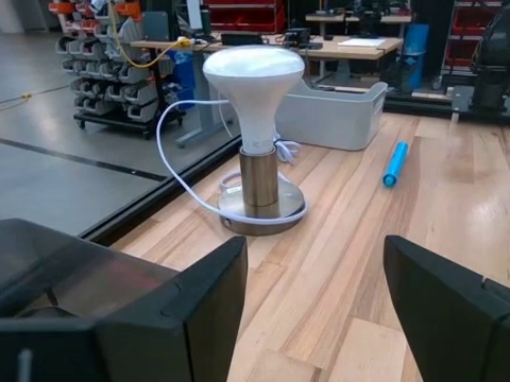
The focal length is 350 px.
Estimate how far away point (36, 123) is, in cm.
349.0
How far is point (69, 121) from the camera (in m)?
3.511
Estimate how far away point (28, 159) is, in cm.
271.7
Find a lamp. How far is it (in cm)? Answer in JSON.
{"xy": [253, 73], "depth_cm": 29.2}
